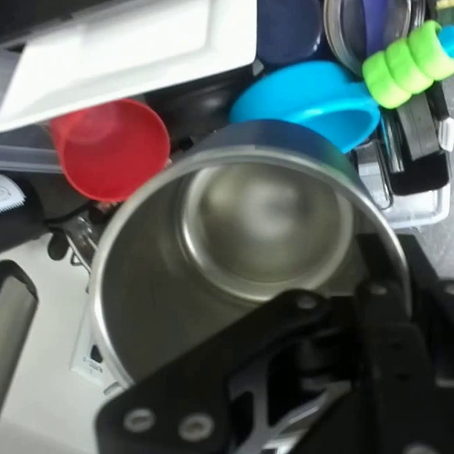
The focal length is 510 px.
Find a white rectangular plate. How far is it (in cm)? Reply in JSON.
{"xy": [133, 36], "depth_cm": 34.0}
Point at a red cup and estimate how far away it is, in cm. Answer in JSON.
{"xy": [112, 150], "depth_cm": 38.0}
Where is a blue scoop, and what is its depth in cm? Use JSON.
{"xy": [303, 95], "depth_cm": 33.8}
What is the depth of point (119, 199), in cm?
37.3
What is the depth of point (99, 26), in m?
0.357
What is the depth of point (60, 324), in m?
0.650
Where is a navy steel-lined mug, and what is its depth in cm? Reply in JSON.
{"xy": [265, 226], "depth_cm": 22.5}
